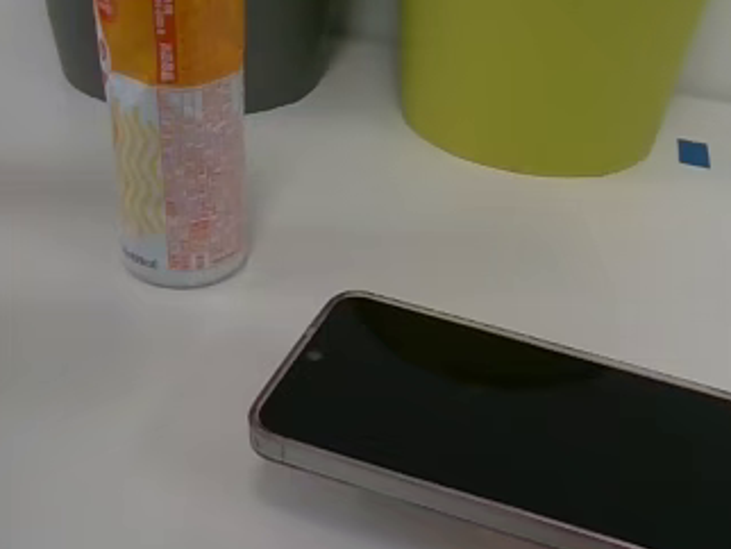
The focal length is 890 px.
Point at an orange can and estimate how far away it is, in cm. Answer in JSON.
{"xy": [166, 10], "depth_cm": 29.7}
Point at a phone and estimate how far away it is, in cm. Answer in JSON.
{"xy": [664, 479], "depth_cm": 25.8}
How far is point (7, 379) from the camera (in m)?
0.31
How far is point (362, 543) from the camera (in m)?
0.28
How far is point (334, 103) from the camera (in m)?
0.54
